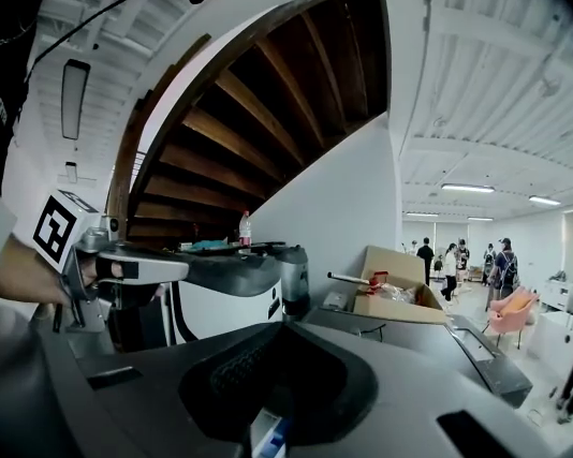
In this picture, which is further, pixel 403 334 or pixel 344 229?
pixel 344 229

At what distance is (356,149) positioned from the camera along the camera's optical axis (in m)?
1.515

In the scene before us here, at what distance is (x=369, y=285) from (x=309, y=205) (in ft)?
3.383

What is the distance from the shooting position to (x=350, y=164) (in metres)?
1.543

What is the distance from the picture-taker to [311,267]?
1.670m

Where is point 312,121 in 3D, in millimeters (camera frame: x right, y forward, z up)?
(218, 1233, 910)

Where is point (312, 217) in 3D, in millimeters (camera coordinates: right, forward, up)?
(276, 1685, 126)

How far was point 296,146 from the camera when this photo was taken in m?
1.474

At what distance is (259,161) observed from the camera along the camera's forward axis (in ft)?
4.383

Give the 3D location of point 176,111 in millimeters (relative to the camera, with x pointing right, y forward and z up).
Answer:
(-591, 677, 647)

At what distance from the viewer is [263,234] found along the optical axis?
6.215 feet

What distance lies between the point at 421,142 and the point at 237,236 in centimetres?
287.0

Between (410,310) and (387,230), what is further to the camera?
(387,230)

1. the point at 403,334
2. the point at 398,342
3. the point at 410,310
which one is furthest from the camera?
the point at 410,310

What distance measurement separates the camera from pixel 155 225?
1.291m

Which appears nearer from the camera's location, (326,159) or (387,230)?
(387,230)

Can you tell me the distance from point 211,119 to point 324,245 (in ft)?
4.698

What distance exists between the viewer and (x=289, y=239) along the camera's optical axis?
1776 mm

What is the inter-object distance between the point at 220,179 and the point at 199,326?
1.106m

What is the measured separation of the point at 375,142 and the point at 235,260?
173.5cm

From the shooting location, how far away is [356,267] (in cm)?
150.5

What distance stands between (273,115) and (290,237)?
1.182 meters

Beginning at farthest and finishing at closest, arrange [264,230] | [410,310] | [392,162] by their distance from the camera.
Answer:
1. [264,230]
2. [392,162]
3. [410,310]
